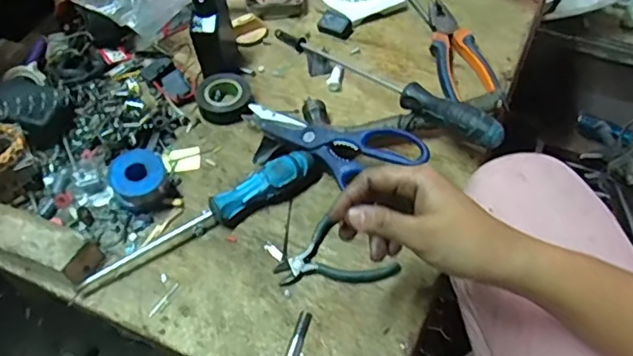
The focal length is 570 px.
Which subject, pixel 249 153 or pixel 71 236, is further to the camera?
pixel 249 153

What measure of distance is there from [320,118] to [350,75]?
0.091 m

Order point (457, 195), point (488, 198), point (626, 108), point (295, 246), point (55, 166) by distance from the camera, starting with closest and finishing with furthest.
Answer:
point (457, 195) < point (488, 198) < point (295, 246) < point (55, 166) < point (626, 108)

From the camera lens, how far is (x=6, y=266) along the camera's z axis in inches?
21.34

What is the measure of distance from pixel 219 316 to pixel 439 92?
13.48 inches

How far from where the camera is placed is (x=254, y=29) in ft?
2.313

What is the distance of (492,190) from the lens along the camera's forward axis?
0.483 metres

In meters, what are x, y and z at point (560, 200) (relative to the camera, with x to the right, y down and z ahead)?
(0.205, 0.019, 0.473)

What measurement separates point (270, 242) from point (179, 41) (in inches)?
12.61

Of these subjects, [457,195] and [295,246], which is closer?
[457,195]

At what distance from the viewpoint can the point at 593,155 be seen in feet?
2.685

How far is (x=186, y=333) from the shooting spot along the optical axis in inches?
19.68

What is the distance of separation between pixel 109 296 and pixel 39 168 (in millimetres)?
159

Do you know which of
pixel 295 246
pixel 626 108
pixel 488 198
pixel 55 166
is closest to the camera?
pixel 488 198

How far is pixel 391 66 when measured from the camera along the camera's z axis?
0.669 m

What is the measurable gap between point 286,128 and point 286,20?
0.201 m

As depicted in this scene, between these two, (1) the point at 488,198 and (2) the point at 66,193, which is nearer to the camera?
(1) the point at 488,198

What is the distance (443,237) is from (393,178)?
5.7cm

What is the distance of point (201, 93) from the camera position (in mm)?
635

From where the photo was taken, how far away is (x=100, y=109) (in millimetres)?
602

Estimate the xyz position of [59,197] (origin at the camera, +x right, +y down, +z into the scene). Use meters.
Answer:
(-0.261, 0.020, 0.578)

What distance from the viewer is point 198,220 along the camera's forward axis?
1.851 ft

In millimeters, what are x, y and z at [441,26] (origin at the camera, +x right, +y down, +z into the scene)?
(150, -182, 672)
